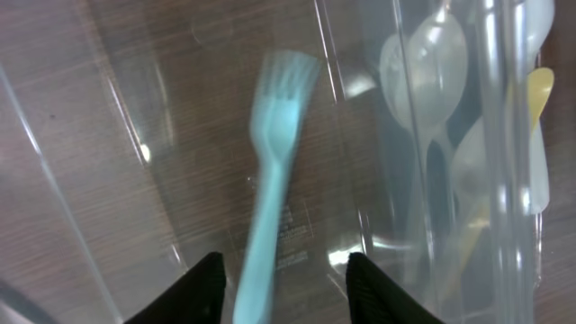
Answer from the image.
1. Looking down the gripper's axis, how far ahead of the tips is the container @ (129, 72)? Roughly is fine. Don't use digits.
Eight centimetres
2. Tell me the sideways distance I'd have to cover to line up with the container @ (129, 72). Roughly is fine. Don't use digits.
Left eight centimetres
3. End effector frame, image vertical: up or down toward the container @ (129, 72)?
Up
